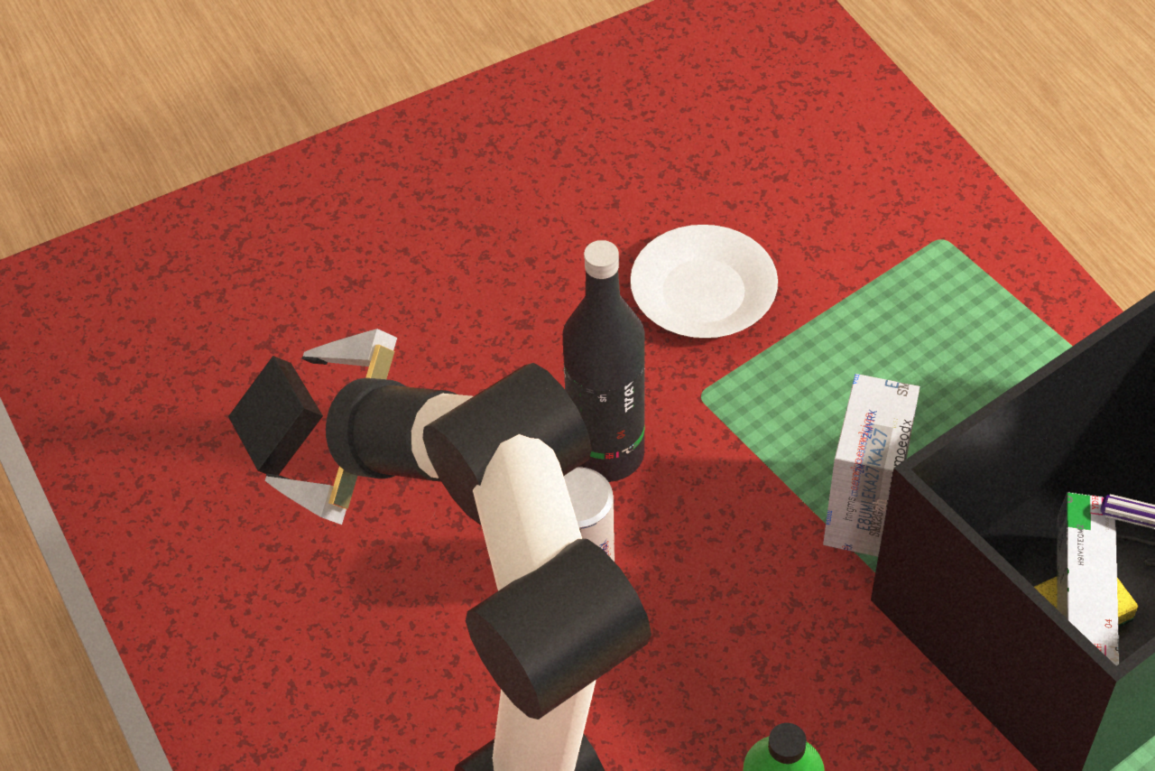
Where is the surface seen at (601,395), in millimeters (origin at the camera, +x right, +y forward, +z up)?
(22, 1867, -10)

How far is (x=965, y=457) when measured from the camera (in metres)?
1.78

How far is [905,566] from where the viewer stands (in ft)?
5.89

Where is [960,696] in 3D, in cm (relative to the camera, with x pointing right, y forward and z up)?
(34.8, 182.9, -28.3)

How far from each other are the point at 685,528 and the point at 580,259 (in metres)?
0.36

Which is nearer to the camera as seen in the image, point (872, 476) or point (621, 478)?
point (872, 476)

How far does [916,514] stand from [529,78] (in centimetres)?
83.1

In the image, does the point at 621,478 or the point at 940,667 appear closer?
the point at 940,667

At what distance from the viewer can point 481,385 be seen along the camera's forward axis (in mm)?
2057

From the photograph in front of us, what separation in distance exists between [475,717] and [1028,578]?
537 millimetres

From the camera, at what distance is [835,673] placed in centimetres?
184.7

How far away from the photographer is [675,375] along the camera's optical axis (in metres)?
2.06

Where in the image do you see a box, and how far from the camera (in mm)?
(274, 416), 1638 mm

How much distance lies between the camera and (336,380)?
2065 millimetres

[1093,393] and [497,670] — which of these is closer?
[497,670]

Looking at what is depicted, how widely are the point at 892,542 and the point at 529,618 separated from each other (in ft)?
1.96

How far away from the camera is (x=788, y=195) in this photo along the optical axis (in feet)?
7.22

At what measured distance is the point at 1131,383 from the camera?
1919 millimetres
